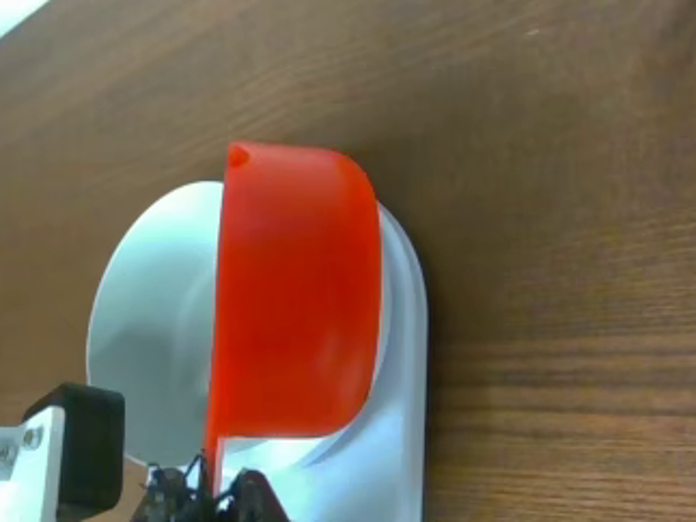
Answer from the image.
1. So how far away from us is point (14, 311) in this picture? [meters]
0.530 m.
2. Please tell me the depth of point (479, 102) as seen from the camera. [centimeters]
33.3 cm.
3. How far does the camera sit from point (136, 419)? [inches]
11.8 in.
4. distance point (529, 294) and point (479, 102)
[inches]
3.7 in.
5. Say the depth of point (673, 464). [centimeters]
25.2 cm.
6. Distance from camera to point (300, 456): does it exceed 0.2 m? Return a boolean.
True
